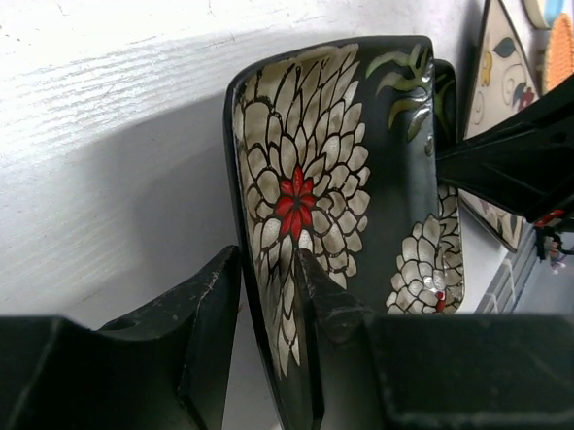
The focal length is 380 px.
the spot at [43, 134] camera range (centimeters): 12.3
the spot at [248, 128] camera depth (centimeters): 12.9
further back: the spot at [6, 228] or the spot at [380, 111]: spot at [380, 111]
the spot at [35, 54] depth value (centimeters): 12.0
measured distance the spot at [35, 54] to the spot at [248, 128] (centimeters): 7.2
